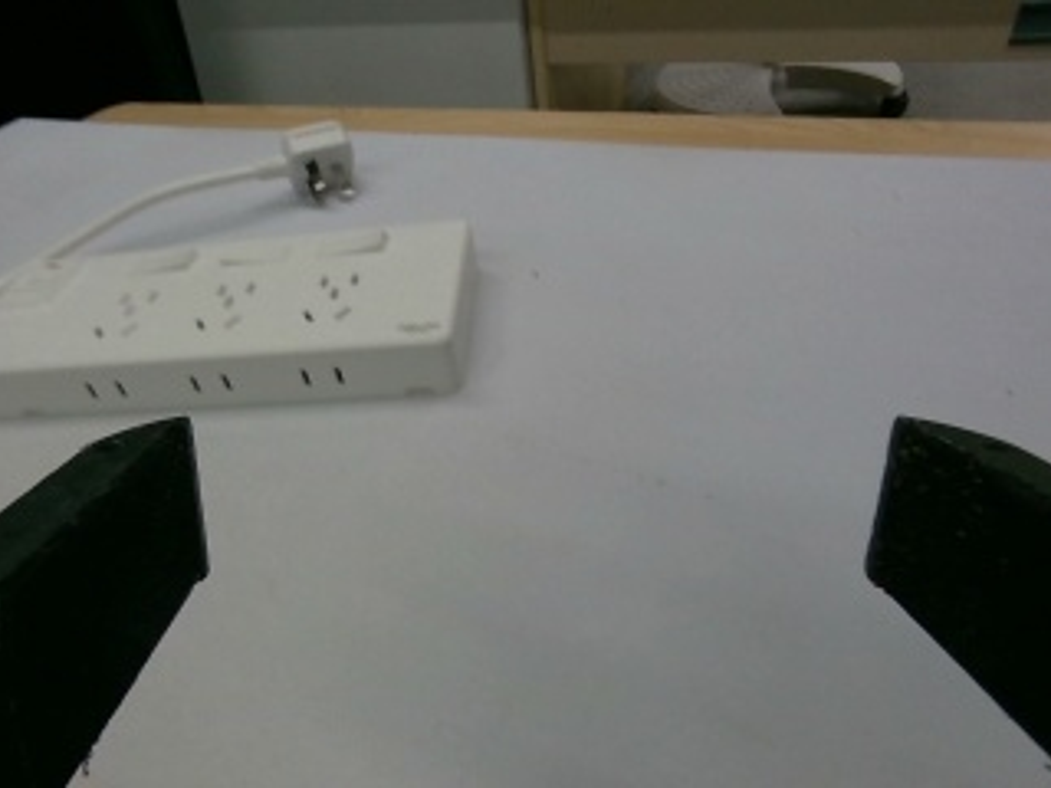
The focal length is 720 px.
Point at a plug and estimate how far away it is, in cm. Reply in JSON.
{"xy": [316, 146], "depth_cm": 38.2}
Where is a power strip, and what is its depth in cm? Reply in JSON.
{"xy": [307, 320], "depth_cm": 26.5}
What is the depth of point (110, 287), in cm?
30.6
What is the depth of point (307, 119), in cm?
56.8
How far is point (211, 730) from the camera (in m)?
0.173
